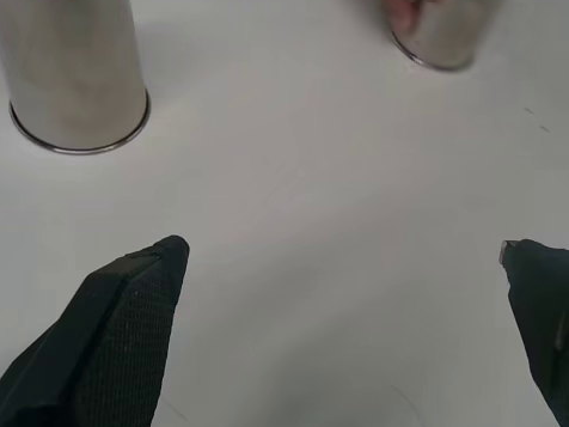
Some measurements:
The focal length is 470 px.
From where this photo was taken, how far away is the spot at pixel (42, 78), in cm?

18.4

If I'm looking through this camera, how far away is the spot at pixel (451, 47), in cm?

28.0

How far is the spot at pixel (102, 110) to the spot at pixel (451, 47), in cm?

20.2

Of the spot at pixel (329, 26) and the spot at pixel (68, 353), which sits deeper in the scene?

spot at pixel (329, 26)

Give an estimate of the distance between the spot at pixel (42, 78) and the spot at pixel (68, 353). Answer in cm.

15.5

What's the depth of the spot at pixel (478, 30) in this frame, in cm?

27.4

Distance of the spot at pixel (102, 110) from the lens, in cm?

20.3

is the spot at pixel (77, 176) further away than 50 cm from cam
Reply YES or NO.

NO.

